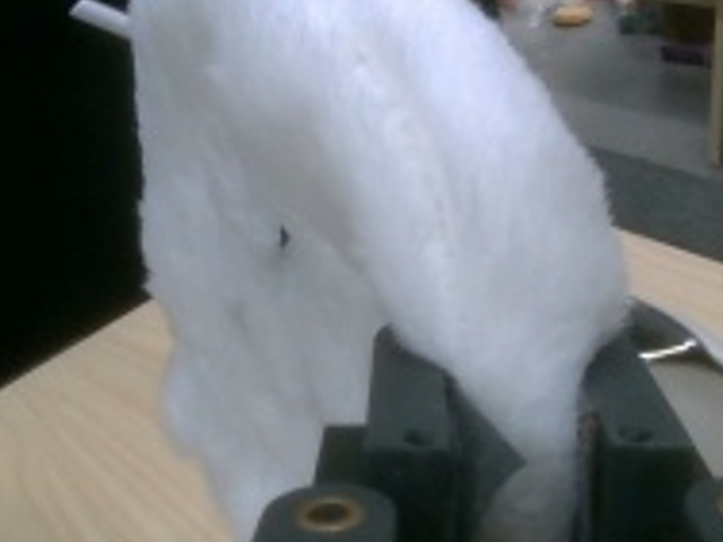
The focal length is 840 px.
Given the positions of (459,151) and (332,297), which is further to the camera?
(332,297)

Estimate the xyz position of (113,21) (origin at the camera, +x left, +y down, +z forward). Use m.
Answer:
(0.086, -0.087, 0.303)

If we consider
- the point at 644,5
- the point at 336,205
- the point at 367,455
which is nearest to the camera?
the point at 367,455

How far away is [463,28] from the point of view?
0.09 metres

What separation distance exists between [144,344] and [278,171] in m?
0.41

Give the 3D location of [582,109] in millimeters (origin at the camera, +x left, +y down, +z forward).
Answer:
(-547, -396, 2051)

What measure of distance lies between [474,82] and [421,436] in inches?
1.49

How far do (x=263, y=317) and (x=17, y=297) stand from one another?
79.3cm

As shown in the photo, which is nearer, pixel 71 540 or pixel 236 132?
pixel 236 132

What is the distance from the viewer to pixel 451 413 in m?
0.09

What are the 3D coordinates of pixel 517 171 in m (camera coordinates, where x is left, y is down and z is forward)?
(-0.017, -0.011, 0.089)

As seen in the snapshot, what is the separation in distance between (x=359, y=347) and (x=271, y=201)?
0.089 ft

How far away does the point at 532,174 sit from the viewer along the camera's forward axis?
0.09 metres

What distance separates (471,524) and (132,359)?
42.9cm

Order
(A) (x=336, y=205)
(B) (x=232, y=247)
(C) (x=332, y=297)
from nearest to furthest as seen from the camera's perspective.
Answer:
(A) (x=336, y=205), (C) (x=332, y=297), (B) (x=232, y=247)

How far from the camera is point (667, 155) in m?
1.80

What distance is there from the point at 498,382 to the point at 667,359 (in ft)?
0.57

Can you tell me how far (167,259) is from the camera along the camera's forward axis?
0.575ft

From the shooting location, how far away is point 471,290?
0.09 meters

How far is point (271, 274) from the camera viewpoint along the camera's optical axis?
13.8 centimetres

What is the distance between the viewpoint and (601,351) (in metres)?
0.10

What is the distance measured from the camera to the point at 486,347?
3.58 inches
